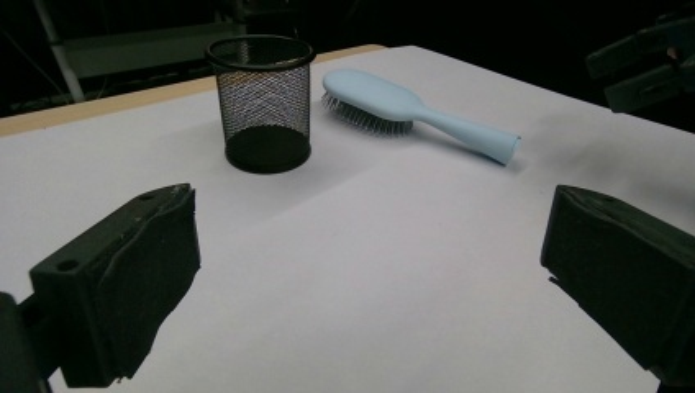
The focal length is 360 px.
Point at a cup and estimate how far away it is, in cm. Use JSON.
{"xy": [269, 125], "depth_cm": 29.5}
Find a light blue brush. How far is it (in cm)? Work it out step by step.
Location: (372, 102)
Endpoints: (323, 83), (508, 159)
Size in the image = sqrt((508 - 323)^2 + (159 - 83)^2) = 200 px
Actual size ≈ 21.1 cm
Depth = focal length * actual size / size in the image = 360 * 21.1 / 200 = 38.0 cm
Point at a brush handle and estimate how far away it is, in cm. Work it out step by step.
Location: (484, 138)
Endpoints: (421, 105), (513, 151)
Size in the image = sqrt((513 - 421)^2 + (151 - 105)^2) = 103 px
Actual size ≈ 10.5 cm
Depth = focal length * actual size / size in the image = 360 * 10.5 / 103 = 36.7 cm
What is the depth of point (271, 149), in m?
0.310
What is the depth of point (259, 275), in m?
0.232
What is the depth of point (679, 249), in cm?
6.2
